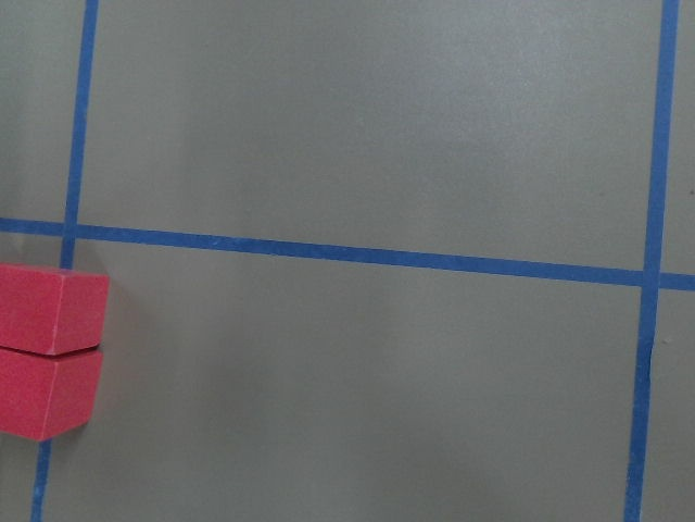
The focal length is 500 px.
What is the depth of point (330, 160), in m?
0.342
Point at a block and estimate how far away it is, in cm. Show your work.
Position in the image: (51, 307)
Edge pixels: (46, 353), (55, 269)
Span in pixels = sqrt((55 - 46)**2 + (353 - 269)**2) = 84 px
True span ~ 5.2 cm
Depth = focal length * true span / span in pixels = 500 * 5.2 / 84 = 31.0 cm
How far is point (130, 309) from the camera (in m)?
0.353
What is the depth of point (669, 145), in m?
0.319
